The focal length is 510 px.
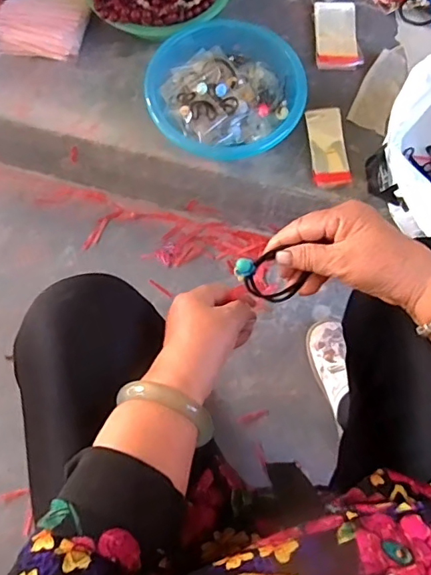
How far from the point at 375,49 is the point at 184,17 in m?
0.31

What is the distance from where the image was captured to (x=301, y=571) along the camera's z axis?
0.27m

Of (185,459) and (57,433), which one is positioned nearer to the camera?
(185,459)

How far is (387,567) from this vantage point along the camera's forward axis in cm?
26.1

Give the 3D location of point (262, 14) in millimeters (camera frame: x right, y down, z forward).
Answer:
(80, -459, 825)

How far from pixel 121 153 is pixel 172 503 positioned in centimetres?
57.4

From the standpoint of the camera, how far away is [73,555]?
313mm

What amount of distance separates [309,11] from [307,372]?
1.990 ft

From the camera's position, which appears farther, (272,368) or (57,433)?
(272,368)

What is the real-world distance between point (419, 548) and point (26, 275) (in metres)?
0.78

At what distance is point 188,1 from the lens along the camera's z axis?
2.447ft

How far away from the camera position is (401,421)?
0.44m

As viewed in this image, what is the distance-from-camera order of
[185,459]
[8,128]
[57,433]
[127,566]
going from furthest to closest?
[8,128], [57,433], [185,459], [127,566]

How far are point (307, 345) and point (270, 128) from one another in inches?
14.36

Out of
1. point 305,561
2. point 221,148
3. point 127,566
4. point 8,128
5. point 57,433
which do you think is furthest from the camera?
point 8,128

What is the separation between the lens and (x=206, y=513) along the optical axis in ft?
1.37

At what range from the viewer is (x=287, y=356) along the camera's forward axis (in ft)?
2.83

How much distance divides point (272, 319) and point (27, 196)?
0.50 metres

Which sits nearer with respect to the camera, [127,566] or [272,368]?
[127,566]

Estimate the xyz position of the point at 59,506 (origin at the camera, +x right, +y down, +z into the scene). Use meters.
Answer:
(-0.100, 0.140, 0.338)

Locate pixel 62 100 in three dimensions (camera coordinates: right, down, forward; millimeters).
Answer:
(-239, -292, 780)

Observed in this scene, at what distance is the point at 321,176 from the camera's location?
0.75m

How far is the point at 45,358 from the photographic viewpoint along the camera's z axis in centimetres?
42.0
